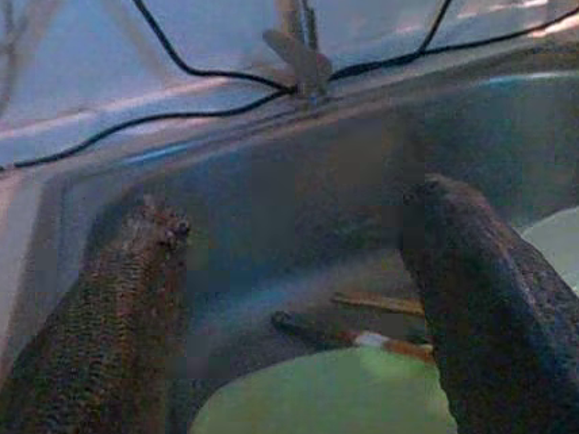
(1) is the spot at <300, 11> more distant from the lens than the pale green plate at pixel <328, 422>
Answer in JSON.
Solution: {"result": true}
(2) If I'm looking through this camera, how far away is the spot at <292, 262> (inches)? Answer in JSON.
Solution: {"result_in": 20.4}
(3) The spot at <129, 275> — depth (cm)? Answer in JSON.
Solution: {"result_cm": 7.6}
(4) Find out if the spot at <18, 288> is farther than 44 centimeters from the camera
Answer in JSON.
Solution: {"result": false}
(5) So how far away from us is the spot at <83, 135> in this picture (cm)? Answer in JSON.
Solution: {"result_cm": 50.2}
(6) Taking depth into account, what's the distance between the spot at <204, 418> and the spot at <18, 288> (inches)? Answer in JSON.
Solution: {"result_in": 6.8}
